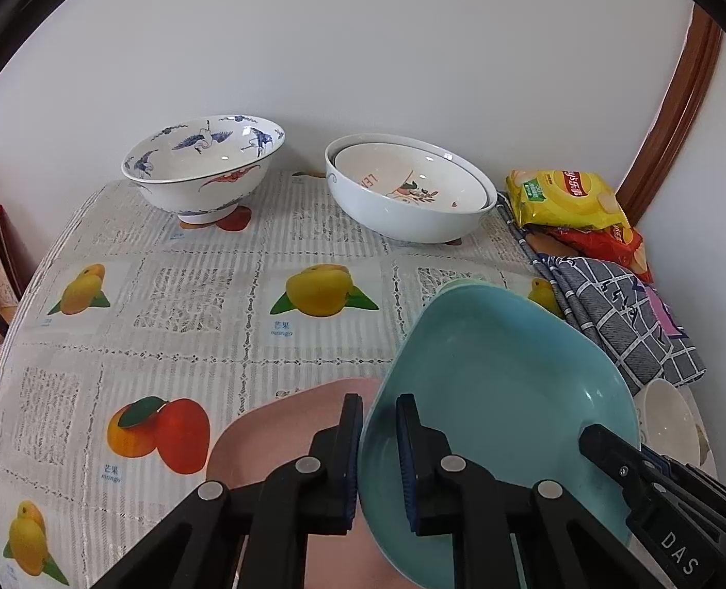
* **range offset the spot at pixel (x=254, y=84) behind the spot at pixel (x=312, y=328):** 8.2 cm.
* **the counter @ (x=202, y=336) distance to camera:** 22.0 cm.
* **Euclidean the blue-and-white footed bowl @ (x=202, y=165)–the counter @ (x=202, y=336):** 24.6 cm.
* **distance between the spot at pixel (x=401, y=253) and the spot at pixel (x=499, y=374):** 19.1 cm.
